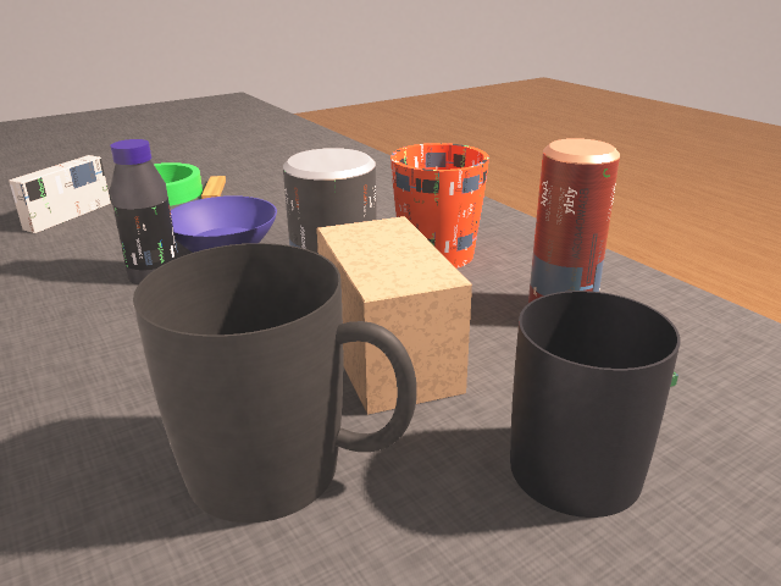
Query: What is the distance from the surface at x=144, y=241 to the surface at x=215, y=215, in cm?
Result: 13 centimetres
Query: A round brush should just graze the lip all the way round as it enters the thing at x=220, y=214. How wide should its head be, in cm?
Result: 10 centimetres
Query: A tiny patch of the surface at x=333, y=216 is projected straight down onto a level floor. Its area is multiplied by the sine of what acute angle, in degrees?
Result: 0 deg
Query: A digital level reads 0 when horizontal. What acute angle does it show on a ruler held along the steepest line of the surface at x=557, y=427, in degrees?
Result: 89 deg
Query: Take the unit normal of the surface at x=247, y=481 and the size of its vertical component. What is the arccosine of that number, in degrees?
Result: 84 deg
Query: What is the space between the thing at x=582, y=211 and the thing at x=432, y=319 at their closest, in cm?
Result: 9 centimetres
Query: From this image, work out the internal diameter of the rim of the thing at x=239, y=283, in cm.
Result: 10 centimetres
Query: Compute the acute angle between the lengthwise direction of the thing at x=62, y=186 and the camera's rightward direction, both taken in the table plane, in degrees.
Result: 62 deg
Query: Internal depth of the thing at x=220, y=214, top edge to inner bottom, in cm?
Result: 3 centimetres
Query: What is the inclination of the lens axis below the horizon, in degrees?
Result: 28 deg
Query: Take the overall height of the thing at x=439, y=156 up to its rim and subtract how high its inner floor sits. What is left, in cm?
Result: 9 centimetres
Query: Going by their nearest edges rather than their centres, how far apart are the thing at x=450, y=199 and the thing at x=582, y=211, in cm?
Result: 8 centimetres
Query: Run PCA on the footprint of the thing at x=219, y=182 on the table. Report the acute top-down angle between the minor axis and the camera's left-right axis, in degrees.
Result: 5 deg
